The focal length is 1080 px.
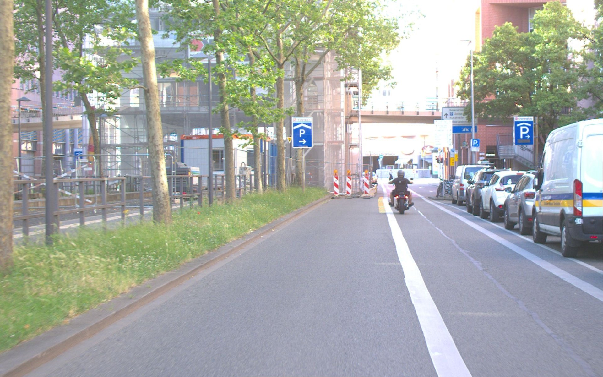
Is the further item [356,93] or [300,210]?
[356,93]

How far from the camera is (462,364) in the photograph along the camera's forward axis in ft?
27.8

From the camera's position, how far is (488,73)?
5878cm

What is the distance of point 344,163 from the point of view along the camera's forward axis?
6623 cm

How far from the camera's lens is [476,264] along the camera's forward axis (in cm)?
1764

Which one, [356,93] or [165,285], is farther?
[356,93]

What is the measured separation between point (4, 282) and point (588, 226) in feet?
35.2

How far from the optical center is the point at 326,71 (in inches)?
2840

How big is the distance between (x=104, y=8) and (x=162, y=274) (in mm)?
46069

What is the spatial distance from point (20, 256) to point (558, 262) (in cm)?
935

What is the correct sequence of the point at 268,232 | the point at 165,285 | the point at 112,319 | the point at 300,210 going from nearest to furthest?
1. the point at 112,319
2. the point at 165,285
3. the point at 268,232
4. the point at 300,210

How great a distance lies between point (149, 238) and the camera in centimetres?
1579

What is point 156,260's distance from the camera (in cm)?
1481

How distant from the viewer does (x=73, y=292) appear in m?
11.3

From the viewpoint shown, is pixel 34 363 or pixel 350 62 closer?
pixel 34 363

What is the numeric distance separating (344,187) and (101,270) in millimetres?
47665

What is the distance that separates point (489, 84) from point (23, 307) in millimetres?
51558

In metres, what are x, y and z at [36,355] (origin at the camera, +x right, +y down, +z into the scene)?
(-2.00, 1.29, 8.17)

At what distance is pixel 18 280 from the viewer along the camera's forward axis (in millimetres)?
11687

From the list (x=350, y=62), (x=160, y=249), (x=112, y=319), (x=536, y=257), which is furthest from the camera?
(x=350, y=62)

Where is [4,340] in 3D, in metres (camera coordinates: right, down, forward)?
(-2.32, 1.21, 8.45)

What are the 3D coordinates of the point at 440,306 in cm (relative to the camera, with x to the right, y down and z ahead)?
(158, 136, 1208)

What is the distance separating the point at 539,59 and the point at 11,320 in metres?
52.8
